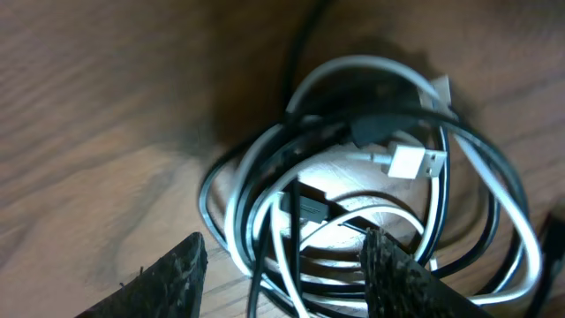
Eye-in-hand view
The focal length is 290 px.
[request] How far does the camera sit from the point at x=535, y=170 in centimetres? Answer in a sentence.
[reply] Along the camera's viewing axis, the point at x=535, y=170 is 13 cm out.
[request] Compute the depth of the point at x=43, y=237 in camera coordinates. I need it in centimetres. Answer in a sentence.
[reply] The camera sees the point at x=43, y=237 at a depth of 15 cm.
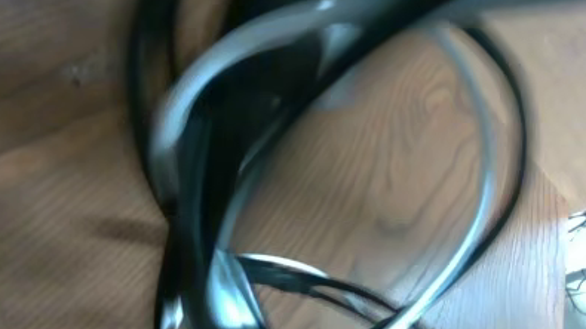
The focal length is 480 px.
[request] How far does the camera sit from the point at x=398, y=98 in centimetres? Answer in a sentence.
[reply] Along the camera's viewing axis, the point at x=398, y=98 is 56 cm out.
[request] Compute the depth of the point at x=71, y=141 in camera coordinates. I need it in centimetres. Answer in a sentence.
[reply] The camera sees the point at x=71, y=141 at a depth of 27 cm.
